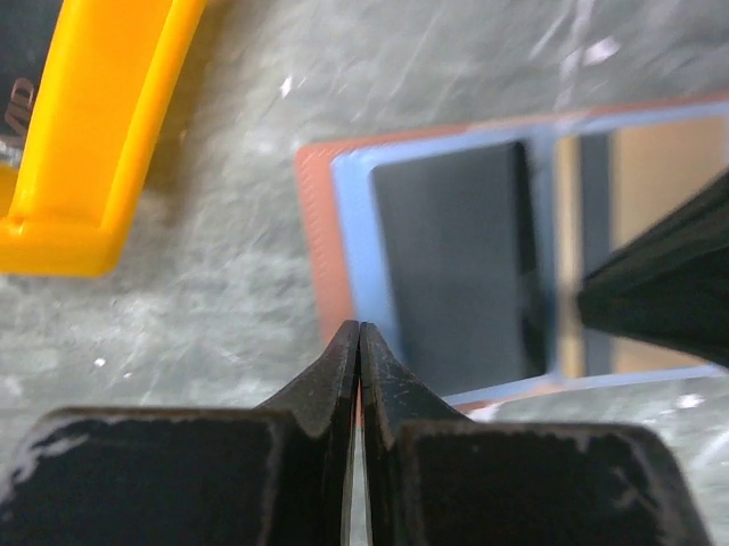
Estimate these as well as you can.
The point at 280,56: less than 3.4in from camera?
Nope
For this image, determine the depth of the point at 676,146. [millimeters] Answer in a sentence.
The point at 676,146 lies at roughly 142mm from the camera.
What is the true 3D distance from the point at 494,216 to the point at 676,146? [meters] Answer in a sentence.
The Euclidean distance from the point at 494,216 to the point at 676,146 measures 0.061m.
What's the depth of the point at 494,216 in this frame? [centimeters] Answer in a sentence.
Along the camera's viewing axis, the point at 494,216 is 15.3cm out.
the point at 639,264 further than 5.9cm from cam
Yep
